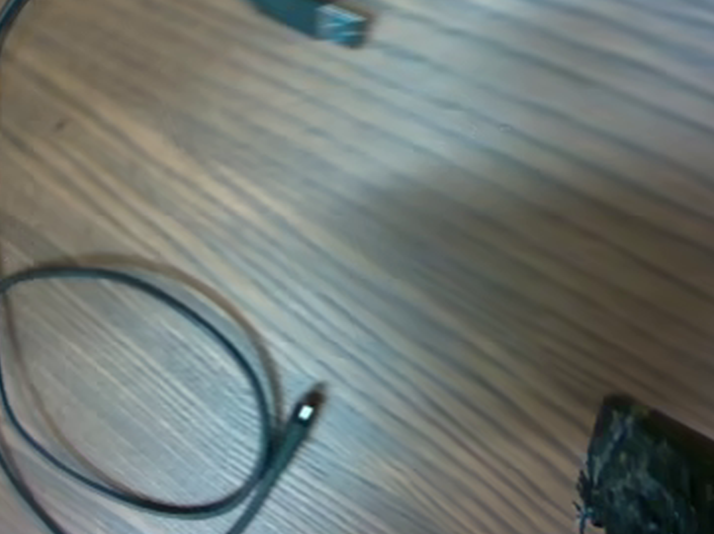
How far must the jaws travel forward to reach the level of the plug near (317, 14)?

13.8 cm

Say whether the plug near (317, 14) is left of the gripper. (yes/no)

no

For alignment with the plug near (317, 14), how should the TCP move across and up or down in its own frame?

1.1 cm to the right, then 3.6 cm up

